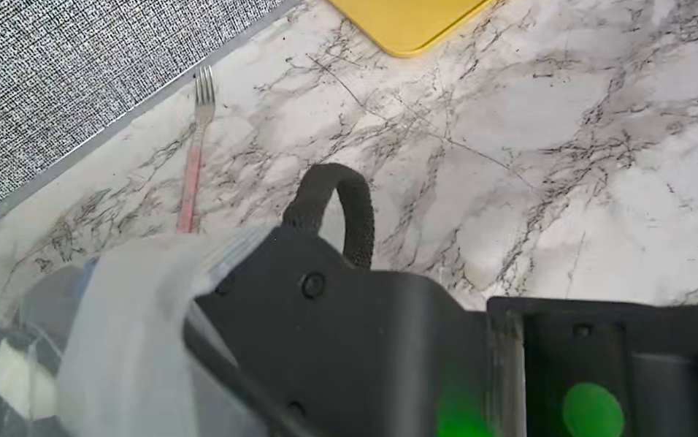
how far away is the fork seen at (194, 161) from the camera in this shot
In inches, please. 20 in
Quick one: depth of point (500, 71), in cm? 52 cm
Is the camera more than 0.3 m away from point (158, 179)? yes
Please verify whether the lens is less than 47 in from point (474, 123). yes
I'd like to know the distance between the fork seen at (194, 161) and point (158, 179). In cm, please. 4 cm
